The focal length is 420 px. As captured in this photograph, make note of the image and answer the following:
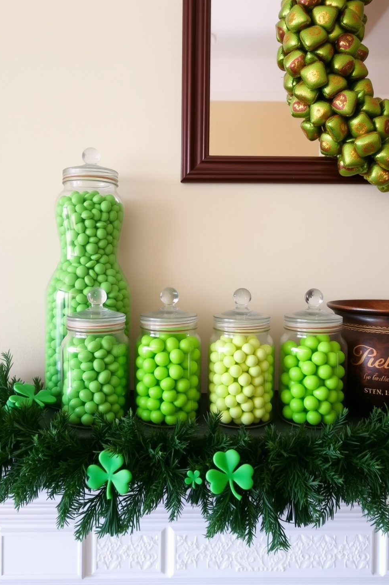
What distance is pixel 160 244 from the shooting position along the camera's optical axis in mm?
863

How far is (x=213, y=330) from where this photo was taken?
33.7 inches

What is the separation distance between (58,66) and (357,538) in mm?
1073

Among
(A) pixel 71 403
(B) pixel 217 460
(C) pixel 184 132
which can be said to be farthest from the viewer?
(C) pixel 184 132

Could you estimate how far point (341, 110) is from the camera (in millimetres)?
757

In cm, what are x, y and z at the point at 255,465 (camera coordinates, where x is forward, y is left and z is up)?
(59, -9, -25)

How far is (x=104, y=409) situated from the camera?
0.65m

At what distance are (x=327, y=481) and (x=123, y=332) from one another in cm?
40

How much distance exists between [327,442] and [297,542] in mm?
289

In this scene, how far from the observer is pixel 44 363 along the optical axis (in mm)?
864

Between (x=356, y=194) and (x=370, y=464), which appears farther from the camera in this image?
(x=356, y=194)

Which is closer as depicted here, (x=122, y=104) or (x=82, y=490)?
(x=82, y=490)

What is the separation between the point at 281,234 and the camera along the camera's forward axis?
2.86 ft

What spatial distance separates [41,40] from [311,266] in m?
0.72

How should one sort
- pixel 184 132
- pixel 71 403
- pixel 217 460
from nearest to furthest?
pixel 217 460 → pixel 71 403 → pixel 184 132

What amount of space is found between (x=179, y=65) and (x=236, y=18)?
15cm

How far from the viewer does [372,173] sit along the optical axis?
81 centimetres

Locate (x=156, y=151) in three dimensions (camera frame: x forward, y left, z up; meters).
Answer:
(0.85, 0.08, 0.29)

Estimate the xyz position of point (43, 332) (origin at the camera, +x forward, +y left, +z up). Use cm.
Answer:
(86, 31, -8)

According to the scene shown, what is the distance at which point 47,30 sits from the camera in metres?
0.85

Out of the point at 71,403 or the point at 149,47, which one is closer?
the point at 71,403

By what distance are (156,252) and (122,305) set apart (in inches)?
5.9

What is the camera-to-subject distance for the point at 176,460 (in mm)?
581
